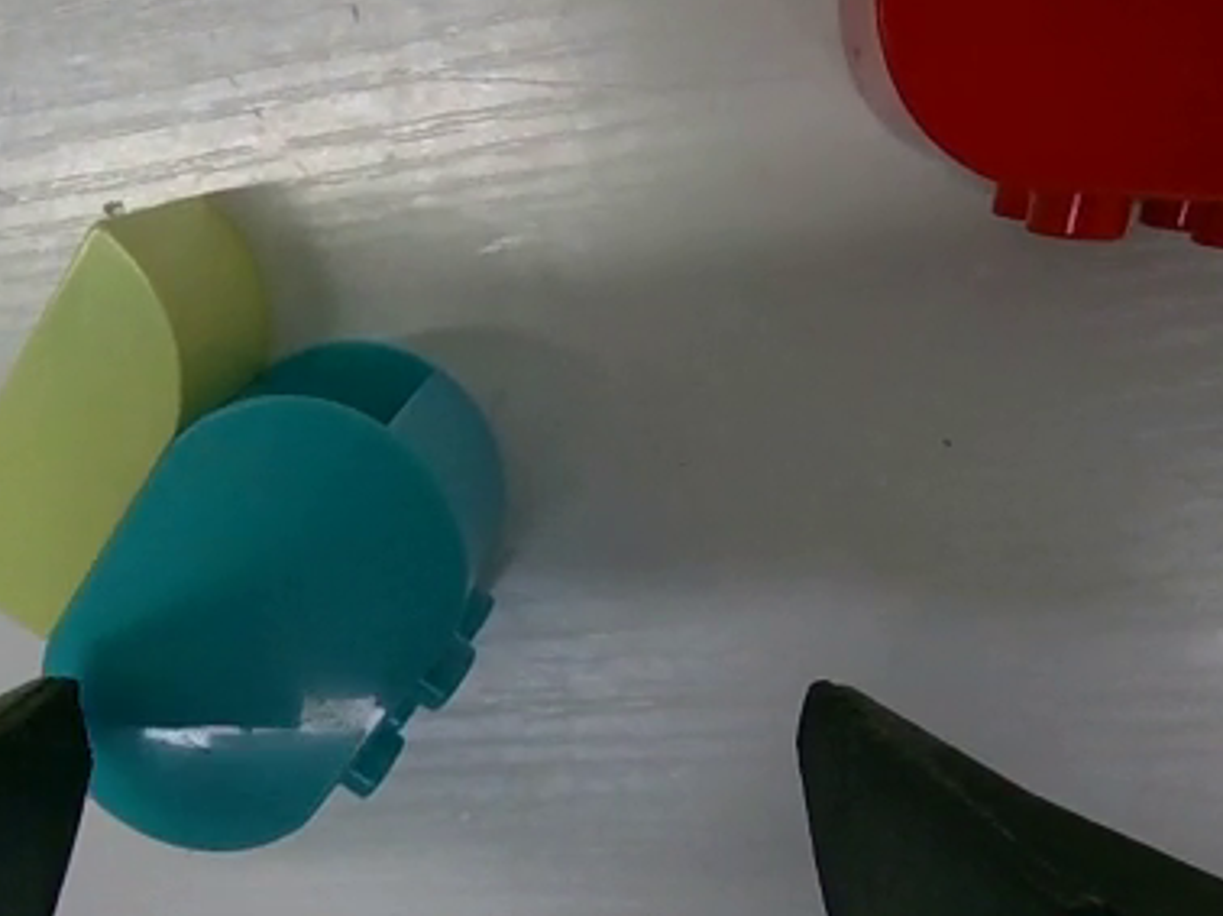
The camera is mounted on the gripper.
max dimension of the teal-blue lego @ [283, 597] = 0.067 metres
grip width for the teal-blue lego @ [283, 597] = 0.042 metres
